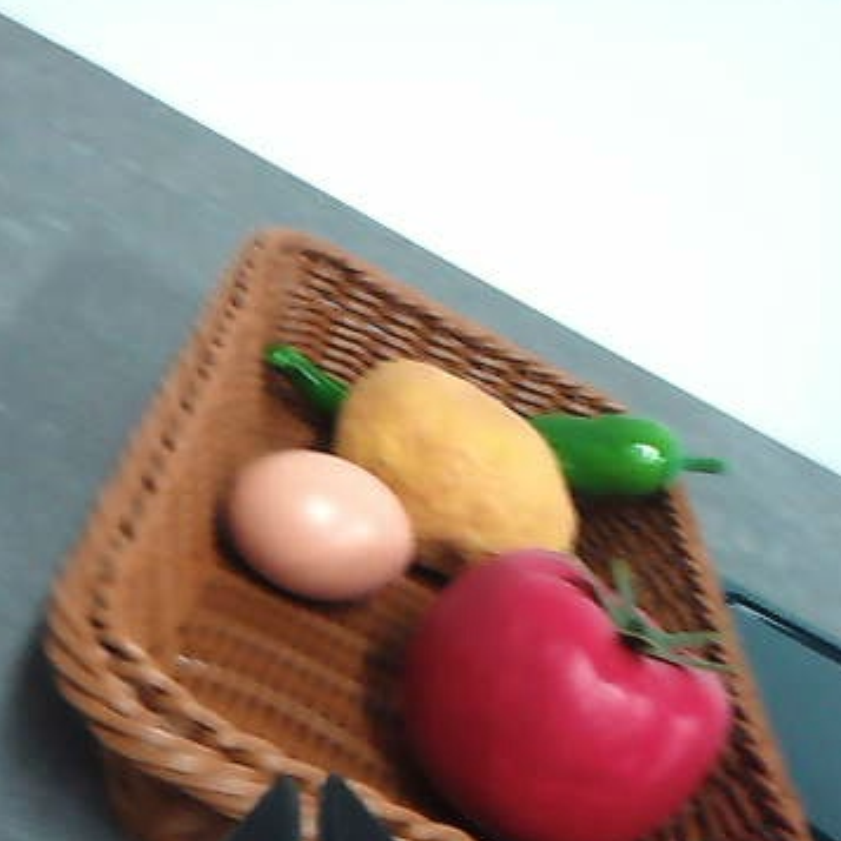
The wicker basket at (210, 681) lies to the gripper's left.
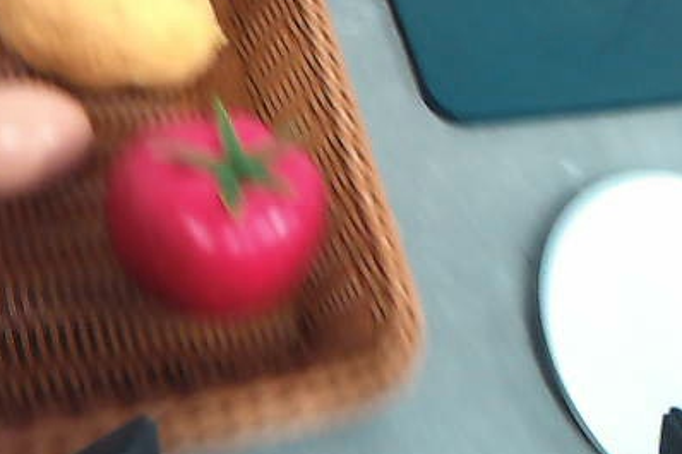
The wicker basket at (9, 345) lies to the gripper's left.
